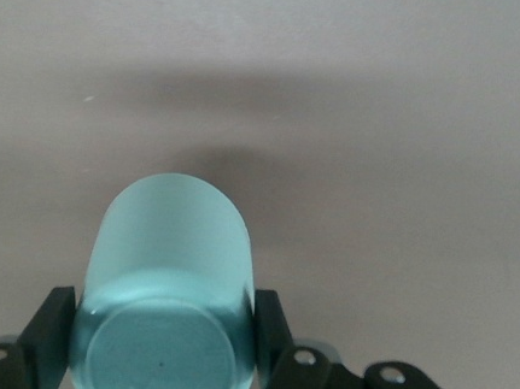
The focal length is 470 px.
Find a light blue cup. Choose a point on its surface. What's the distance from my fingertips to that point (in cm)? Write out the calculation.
Where the fingertips would meet: pixel (167, 312), depth ≈ 16.4 cm
Light blue cup: pixel (162, 345), depth ≈ 13.2 cm
Ahead = object depth - fingertip depth = 13.2 - 16.4 = -3.2 cm
Right of the fingertips ≈ 0.1 cm
Down from the fingertips ≈ -0.2 cm
Total distance = sqrt(ahead^2 + right^2 + down^2) = sqrt((-3.2)^2 + 0.1^2 + (-0.2)^2) = 3.2 cm
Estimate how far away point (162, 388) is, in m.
0.134
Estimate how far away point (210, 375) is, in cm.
13.3
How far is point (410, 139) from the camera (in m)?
0.346
